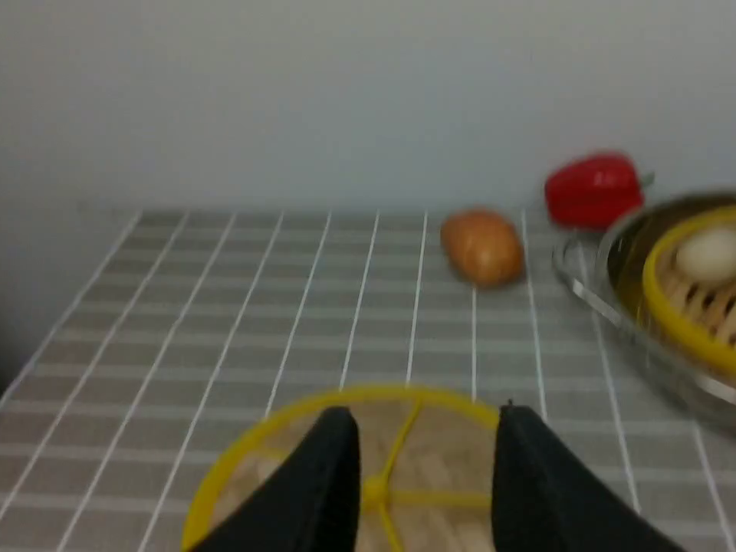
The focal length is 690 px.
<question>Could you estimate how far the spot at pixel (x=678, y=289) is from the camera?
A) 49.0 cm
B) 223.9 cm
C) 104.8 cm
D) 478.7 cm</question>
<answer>A</answer>
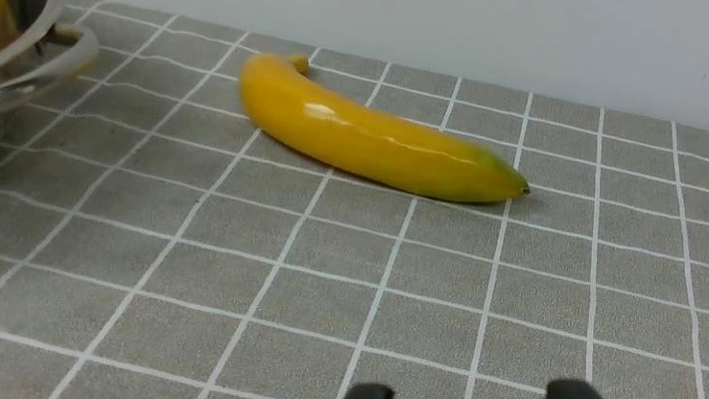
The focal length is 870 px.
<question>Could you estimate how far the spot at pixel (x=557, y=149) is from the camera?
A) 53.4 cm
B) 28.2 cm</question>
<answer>A</answer>
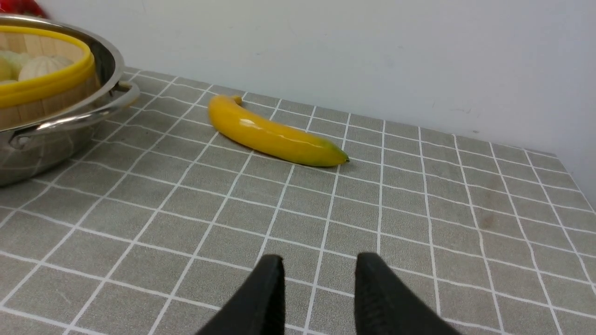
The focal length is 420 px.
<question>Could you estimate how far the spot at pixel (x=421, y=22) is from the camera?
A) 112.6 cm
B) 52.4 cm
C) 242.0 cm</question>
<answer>B</answer>
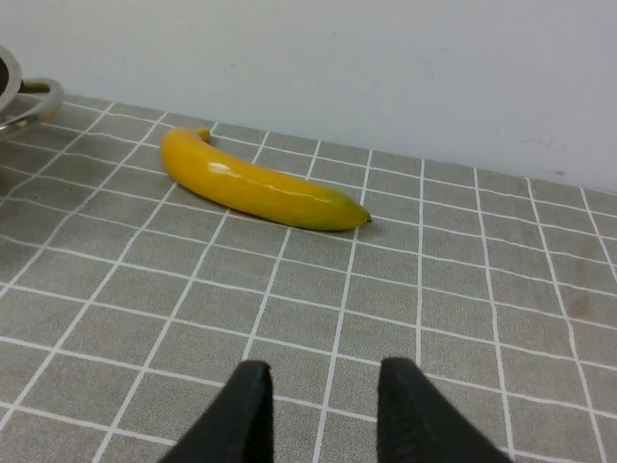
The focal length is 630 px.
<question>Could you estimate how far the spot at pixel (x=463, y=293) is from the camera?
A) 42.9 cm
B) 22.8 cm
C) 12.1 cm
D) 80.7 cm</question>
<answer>A</answer>
